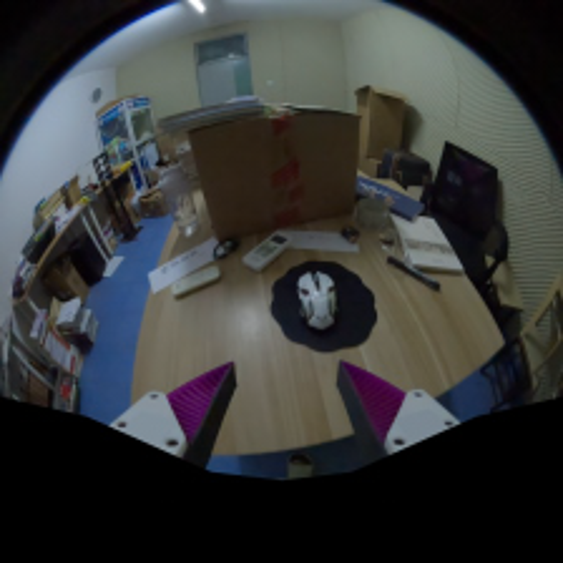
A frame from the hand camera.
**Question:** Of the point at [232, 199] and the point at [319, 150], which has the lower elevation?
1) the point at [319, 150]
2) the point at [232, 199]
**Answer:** 2

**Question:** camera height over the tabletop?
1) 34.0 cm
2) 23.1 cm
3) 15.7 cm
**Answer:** 1

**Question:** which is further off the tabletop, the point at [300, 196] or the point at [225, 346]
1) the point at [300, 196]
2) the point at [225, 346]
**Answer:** 1

